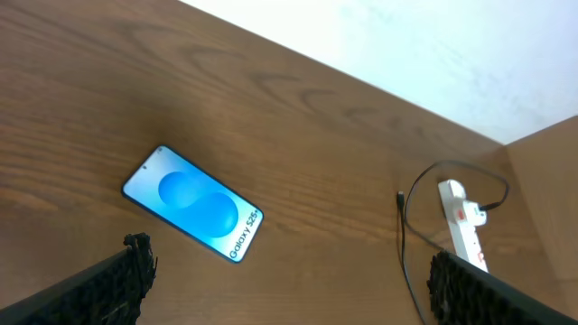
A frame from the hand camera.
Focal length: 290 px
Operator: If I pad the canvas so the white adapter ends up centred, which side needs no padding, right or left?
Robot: left
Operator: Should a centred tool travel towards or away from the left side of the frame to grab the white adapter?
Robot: away from
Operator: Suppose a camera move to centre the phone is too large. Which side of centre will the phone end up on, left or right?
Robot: right
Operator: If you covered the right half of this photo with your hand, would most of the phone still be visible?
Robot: yes
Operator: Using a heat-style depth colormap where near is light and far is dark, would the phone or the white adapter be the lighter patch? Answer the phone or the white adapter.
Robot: the phone
